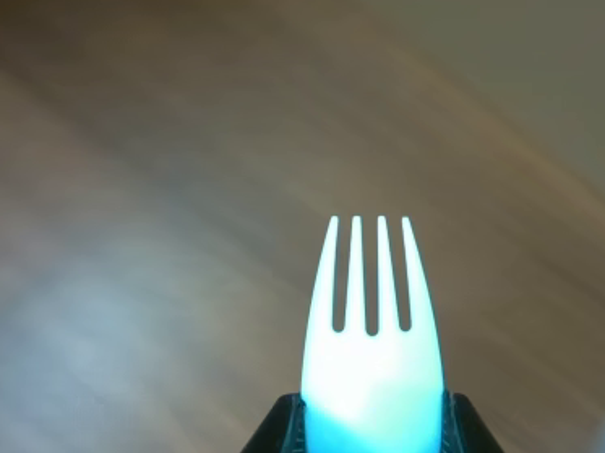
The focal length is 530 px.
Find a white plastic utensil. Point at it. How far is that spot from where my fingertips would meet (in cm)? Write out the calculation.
Where the fingertips would meet: pixel (372, 420), depth ~ 9.5 cm
White plastic utensil: pixel (370, 377), depth ~ 9.3 cm
Forward = object depth - fingertip depth = 9.3 - 9.5 = -0.2 cm
Right of the fingertips ~ 0.0 cm
Down from the fingertips ~ -0.8 cm
Total distance = sqrt(forward**2 + right**2 + down**2) = sqrt((-0.2)**2 + 0.0**2 + (-0.8)**2) = 0.8 cm
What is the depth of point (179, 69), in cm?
41.3
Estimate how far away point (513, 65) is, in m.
0.452
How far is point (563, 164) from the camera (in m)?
0.484
